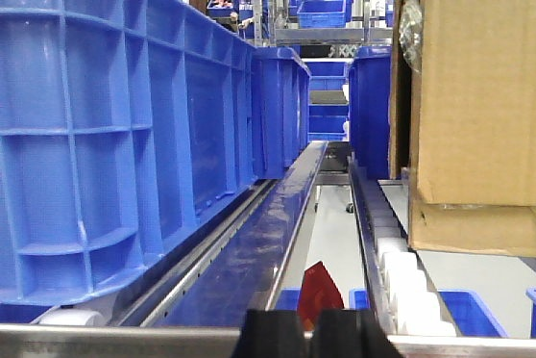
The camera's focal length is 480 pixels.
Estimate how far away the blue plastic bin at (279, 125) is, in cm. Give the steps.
Actual size: about 16.4 cm
Endpoints: (279, 177), (281, 48)
Size in pixels = sqrt((281 - 279)^2 + (177 - 48)^2) = 129 px
Distance from the camera = focal length * actual size / size in pixels = 480 * 16.4 / 129 = 61.0 cm
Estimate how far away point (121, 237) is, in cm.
25.0
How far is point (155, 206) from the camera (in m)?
0.286
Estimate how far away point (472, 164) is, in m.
0.294
